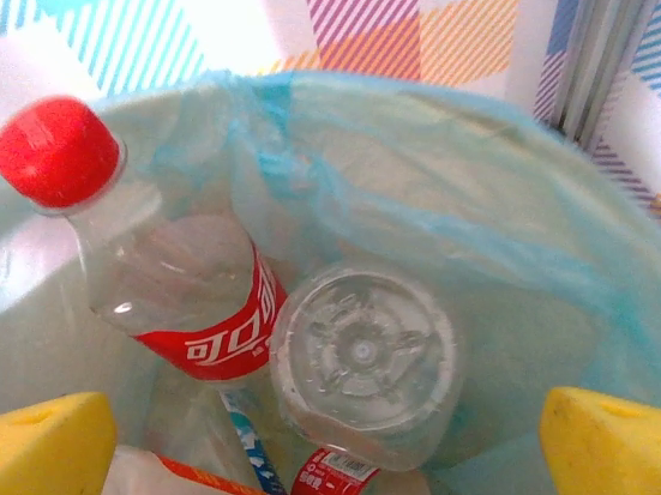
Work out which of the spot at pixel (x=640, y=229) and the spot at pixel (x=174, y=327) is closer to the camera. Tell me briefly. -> The spot at pixel (x=640, y=229), it seems.
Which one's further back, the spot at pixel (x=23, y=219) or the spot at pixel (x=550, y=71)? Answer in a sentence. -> That would be the spot at pixel (x=550, y=71).
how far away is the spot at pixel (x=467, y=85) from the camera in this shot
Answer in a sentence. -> Its depth is about 0.458 m.
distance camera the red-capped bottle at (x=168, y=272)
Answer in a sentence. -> Its depth is about 0.158 m.
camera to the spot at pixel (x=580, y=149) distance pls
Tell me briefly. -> Around 0.523 m.
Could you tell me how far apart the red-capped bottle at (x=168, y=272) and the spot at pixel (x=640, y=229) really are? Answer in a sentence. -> My estimate is 0.136 m.
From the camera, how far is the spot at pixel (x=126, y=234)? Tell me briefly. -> About 0.144 m.
